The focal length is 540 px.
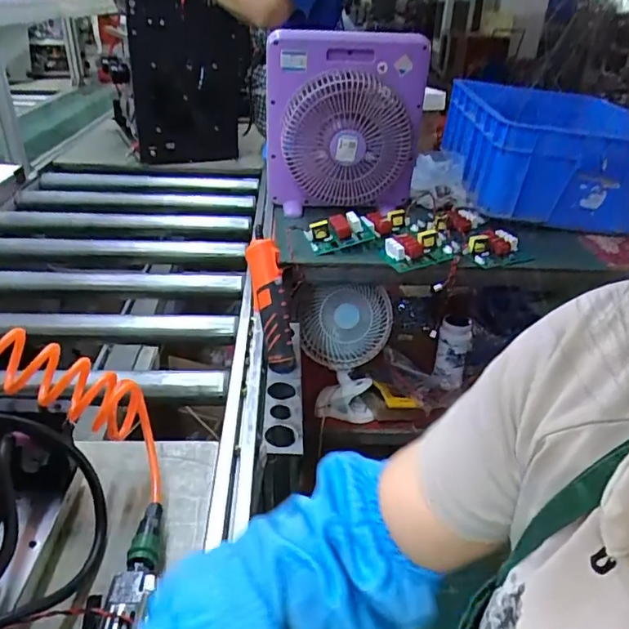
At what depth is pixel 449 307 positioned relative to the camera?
1448mm

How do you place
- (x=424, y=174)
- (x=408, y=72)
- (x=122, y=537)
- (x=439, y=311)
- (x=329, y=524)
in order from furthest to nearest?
(x=439, y=311), (x=424, y=174), (x=408, y=72), (x=122, y=537), (x=329, y=524)

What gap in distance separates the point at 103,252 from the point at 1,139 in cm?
47.8

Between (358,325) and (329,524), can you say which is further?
(358,325)

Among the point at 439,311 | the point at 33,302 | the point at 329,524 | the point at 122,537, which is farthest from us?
the point at 439,311

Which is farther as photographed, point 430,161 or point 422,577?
point 430,161

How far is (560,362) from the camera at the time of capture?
253 mm

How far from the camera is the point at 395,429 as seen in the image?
1.202 metres

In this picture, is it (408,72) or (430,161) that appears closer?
(408,72)

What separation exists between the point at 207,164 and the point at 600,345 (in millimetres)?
1382

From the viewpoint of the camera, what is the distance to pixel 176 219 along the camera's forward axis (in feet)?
3.939

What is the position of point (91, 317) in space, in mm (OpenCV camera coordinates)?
(-352, 5, 855)

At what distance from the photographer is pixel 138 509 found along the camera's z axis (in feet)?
1.779

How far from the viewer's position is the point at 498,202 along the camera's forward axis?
1126 millimetres

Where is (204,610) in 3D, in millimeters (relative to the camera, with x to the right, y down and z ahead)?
(-61, 166, 304)

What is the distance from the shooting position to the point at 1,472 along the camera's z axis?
1.565 feet

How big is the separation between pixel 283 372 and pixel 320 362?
1.261 ft

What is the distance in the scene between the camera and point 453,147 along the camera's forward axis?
1371 millimetres

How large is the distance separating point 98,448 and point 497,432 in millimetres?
478

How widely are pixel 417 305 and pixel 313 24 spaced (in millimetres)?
817

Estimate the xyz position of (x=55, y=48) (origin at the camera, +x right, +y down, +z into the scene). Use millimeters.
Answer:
(-987, -1015, 2075)

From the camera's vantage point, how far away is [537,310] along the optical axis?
5.033ft

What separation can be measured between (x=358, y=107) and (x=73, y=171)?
2.451 feet
